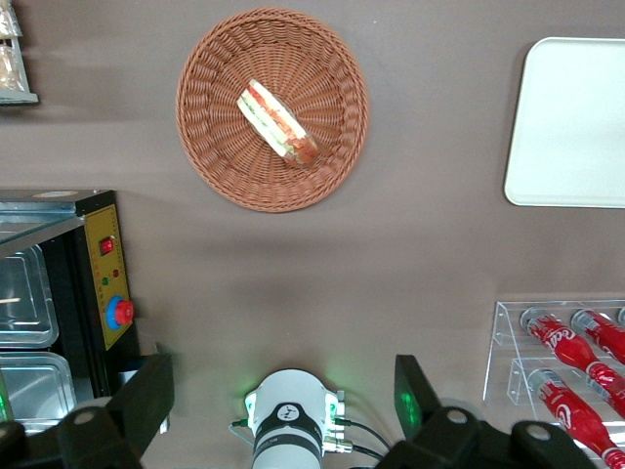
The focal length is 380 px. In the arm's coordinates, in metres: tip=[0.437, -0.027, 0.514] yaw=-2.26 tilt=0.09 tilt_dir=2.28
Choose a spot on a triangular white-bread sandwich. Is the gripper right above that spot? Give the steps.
Triangular white-bread sandwich: at (266, 112)
Going straight down, the gripper lands at: (310, 199)
Error right in the picture ≈ -0.061 m
Error up in the picture ≈ 0.130 m
Picture right, in the arm's axes = (cos(yaw), sin(yaw)) = (cos(-2.26), sin(-2.26)) = (-0.636, -0.772)
Picture up, in the arm's axes = (-sin(yaw), cos(yaw)) = (0.772, -0.636)
Move = error right × picture right + error up × picture up = -0.061 × (-0.636, -0.772) + 0.130 × (0.772, -0.636) = (0.139, -0.036) m
Target = tip + move = (0.437, -0.027) + (0.139, -0.036) = (0.576, -0.063) m
Distance to move = √(0.139² + (-0.036)²) = 0.144 m
Lined up (within 0.02 m)? 0.144 ≥ 0.02, so no
